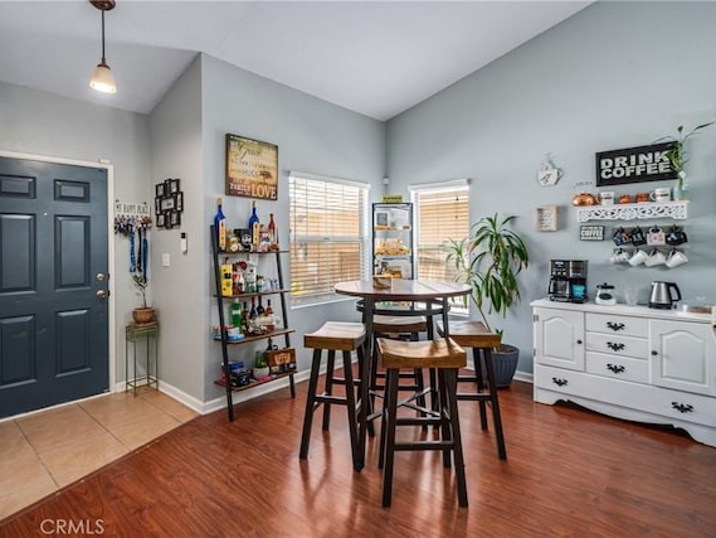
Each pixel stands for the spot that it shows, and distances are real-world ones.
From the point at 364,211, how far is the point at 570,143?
2.19 m

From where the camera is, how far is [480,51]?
147 inches

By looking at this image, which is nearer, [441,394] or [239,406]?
[441,394]

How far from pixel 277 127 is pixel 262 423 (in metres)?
2.52

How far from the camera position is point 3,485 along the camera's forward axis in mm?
2236

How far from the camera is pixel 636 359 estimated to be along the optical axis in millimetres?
2866

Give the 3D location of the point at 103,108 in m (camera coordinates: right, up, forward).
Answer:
(-2.22, 1.39, 3.50)

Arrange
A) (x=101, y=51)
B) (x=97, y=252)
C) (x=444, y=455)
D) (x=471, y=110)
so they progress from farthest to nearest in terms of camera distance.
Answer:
(x=471, y=110)
(x=97, y=252)
(x=101, y=51)
(x=444, y=455)

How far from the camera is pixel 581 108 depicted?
3479mm

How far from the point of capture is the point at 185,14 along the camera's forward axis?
2630 millimetres

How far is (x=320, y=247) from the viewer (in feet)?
13.8

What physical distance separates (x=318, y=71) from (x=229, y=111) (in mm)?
891

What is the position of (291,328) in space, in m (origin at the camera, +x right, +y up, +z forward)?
(-0.64, -0.56, 3.83)

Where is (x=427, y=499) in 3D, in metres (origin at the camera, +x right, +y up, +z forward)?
(0.35, -1.17, 2.05)

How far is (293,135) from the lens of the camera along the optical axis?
150 inches

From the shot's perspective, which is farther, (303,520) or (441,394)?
(441,394)

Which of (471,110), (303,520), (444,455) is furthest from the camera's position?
(471,110)

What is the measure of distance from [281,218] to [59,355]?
2.16 m

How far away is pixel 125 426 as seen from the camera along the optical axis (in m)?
2.97

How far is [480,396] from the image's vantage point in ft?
8.00

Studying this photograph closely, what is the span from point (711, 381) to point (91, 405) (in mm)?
4611

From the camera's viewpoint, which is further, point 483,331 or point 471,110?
point 471,110

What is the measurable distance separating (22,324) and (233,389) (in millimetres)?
1727
